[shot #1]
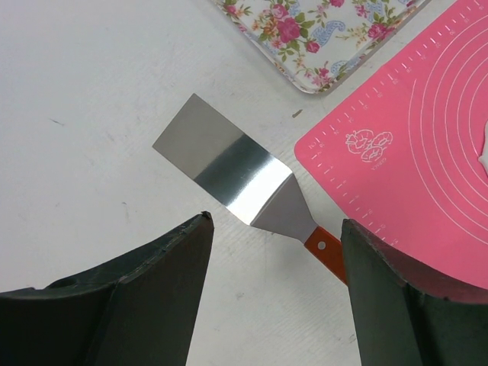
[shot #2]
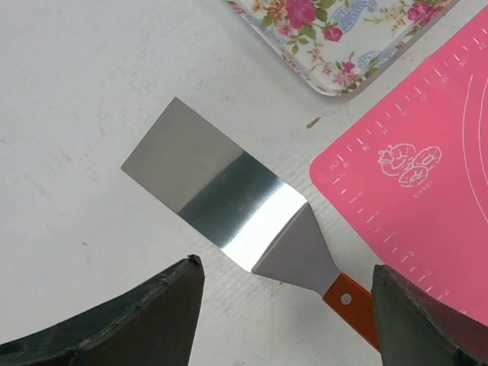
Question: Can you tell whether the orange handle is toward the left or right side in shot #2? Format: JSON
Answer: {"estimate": "right"}

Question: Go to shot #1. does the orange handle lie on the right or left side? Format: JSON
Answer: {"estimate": "right"}

